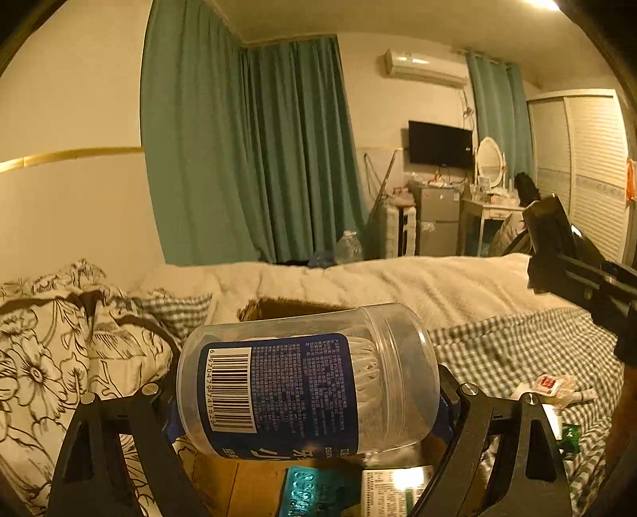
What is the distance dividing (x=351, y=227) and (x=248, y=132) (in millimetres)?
1342

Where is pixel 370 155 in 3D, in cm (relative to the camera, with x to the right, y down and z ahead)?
(57.2, -109.2, 205.5)

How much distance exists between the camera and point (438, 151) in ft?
6.259

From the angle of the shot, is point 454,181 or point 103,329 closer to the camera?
point 103,329

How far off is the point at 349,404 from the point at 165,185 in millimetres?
1047

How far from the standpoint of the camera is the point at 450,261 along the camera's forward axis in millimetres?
618

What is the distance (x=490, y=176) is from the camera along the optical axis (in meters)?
1.881

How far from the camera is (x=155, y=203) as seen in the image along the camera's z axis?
767 mm

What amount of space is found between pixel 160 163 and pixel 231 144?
93.3 cm

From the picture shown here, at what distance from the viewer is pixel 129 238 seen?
61.4 centimetres

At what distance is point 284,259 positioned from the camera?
8.279ft

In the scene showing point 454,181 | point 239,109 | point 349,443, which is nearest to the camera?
point 349,443

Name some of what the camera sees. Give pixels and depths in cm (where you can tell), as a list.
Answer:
- cardboard box (278,308): 29.7 cm
- clear plastic jar (308,381)
- bed (517,350)

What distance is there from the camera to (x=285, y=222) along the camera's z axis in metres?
2.409

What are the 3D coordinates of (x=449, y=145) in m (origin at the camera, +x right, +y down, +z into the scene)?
(1.363, -1.235, 1.866)

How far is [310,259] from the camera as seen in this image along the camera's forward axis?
244.4 cm

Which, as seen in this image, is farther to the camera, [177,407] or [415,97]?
[415,97]

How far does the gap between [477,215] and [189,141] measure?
2290 millimetres
